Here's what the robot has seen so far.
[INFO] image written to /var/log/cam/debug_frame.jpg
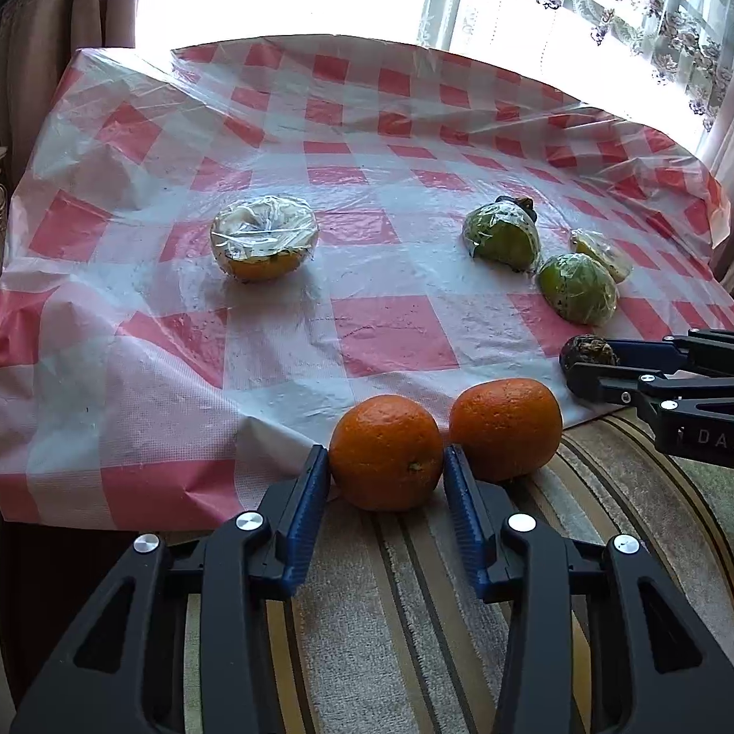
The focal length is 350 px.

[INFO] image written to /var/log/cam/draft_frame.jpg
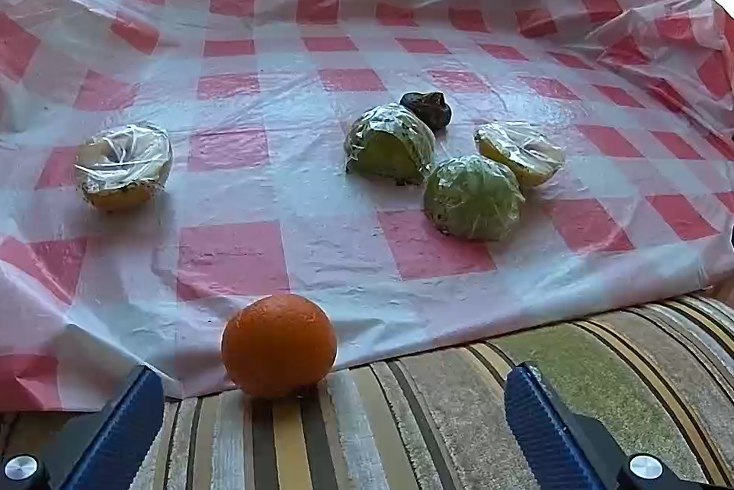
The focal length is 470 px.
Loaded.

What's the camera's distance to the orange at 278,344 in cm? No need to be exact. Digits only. 17
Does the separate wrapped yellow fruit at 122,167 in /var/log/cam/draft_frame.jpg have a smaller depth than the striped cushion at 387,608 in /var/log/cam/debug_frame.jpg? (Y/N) N.
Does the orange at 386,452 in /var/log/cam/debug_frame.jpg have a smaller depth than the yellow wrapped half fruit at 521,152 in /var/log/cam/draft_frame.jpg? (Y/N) Y.
